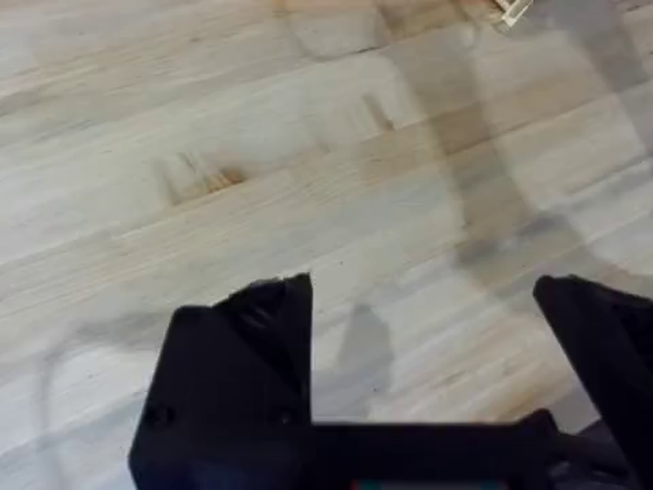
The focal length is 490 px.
- How far into the scene is the spot at (478, 44), counting from the camera? Use a full sentence.
- Looking through the camera, the spot at (478, 44) is about 56.6 centimetres away.
- Checking: how far is the spot at (323, 80) from my camera right now? Use a full sentence.
- Along the camera's viewing axis, the spot at (323, 80) is 50.3 centimetres out.
- If I'm looking through this camera, how far away is the spot at (68, 157)? Use a full sentence.
- From where the picture was taken, the spot at (68, 157) is about 42.1 centimetres away.
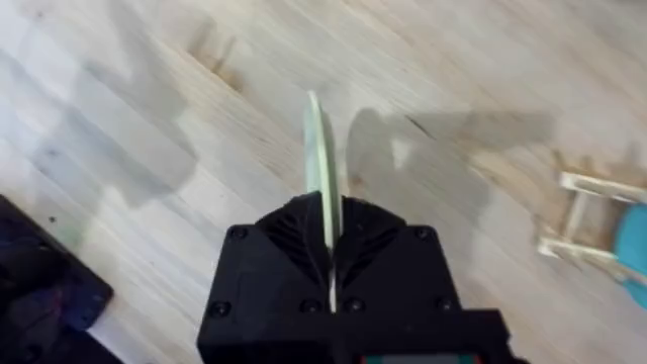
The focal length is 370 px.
- How far into the scene is the spot at (153, 169), counting from the camera? Use a full sentence.
- Looking through the camera, the spot at (153, 169) is about 43.0 centimetres away.
- Checking: how far is the spot at (184, 53) from my camera right now? Use a full sentence.
- Along the camera's viewing axis, the spot at (184, 53) is 40.9 centimetres out.
- If I'm looking through this camera, how far away is the spot at (129, 260)? Use a full sentence.
- From where the picture was taken, the spot at (129, 260) is about 44.8 centimetres away.
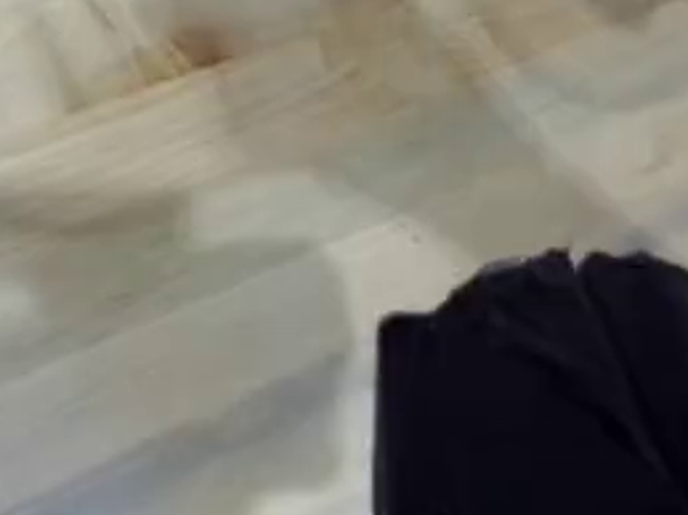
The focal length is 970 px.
- How far into the scene is the spot at (399, 293), counting from the camera? Use a full sentence.
- Looking through the camera, the spot at (399, 293) is about 44.5 centimetres away.
- Checking: how far is the spot at (583, 219) from my camera right now? Use a full sentence.
- Along the camera's viewing axis, the spot at (583, 219) is 48.0 centimetres out.
- If I'm looking through this camera, how far away is the spot at (668, 237)? Use a full sentence.
- From where the picture was taken, the spot at (668, 237) is about 49.7 centimetres away.
